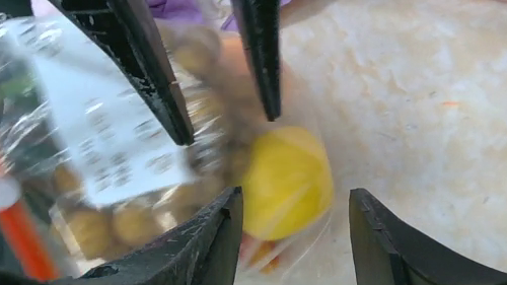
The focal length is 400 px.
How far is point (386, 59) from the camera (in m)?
0.378
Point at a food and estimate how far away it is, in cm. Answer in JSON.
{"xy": [288, 189], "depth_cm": 23.6}
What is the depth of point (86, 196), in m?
0.189
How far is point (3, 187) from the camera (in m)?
0.177
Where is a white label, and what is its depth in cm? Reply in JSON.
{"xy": [123, 155], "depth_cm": 18.8}
